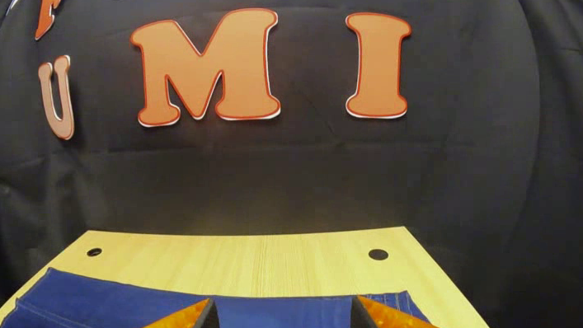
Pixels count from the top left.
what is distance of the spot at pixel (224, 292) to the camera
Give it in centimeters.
~46.7 centimeters

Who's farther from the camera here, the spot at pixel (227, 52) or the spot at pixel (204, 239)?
the spot at pixel (204, 239)

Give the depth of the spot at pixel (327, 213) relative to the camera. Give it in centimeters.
~70.1 centimeters

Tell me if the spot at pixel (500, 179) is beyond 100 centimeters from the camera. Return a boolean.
false

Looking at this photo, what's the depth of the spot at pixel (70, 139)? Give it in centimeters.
~53.0 centimeters

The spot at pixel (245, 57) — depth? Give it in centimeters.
~55.2 centimeters

